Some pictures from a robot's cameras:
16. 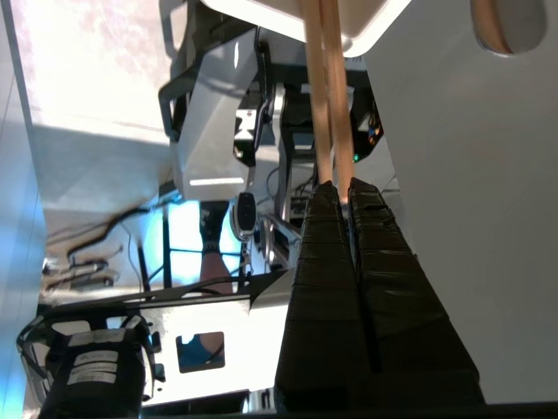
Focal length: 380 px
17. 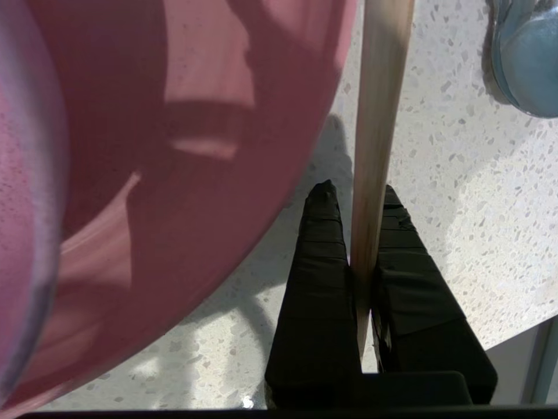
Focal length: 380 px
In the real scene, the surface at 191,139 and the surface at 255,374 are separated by 0.094 m, point to point.
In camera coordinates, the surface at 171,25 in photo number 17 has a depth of 0.093 m.
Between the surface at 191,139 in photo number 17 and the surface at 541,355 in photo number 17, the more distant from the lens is the surface at 541,355 in photo number 17.
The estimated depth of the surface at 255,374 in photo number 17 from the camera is 0.146 m.
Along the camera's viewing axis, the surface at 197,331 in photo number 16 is 0.435 m out.
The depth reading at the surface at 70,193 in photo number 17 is 0.102 m.
